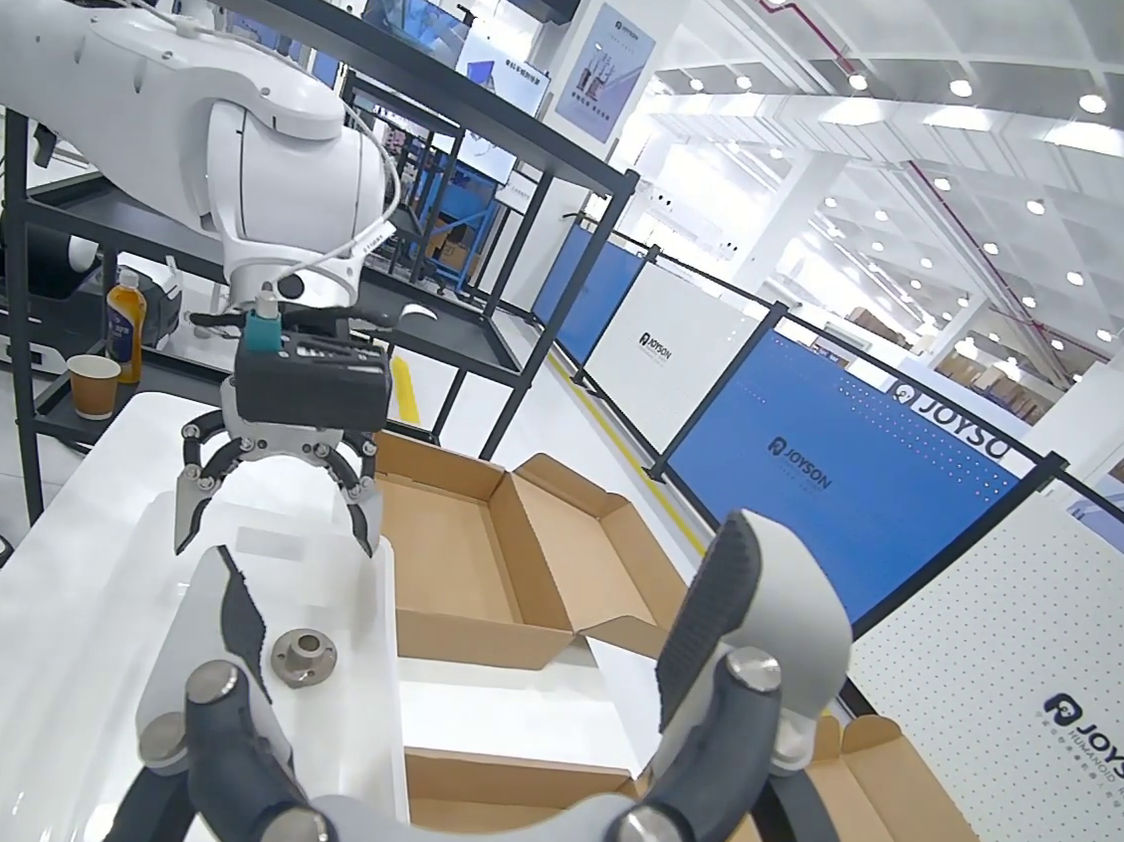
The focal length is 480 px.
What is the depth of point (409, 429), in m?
1.114
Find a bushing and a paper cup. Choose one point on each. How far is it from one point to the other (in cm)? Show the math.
Bushing: at (301, 657), depth: about 38.4 cm
Paper cup: at (95, 383), depth: about 69.5 cm
Offset across the image: about 53.6 cm
Depth offset = 69.5 - 38.4 = 31.1 cm
Straight-line distance = sqrt(offset across the image^2 + depth offset^2) = sqrt(53.6^2 + 31.1^2) = 62.0 cm
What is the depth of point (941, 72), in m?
2.972
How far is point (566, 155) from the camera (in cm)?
64.7
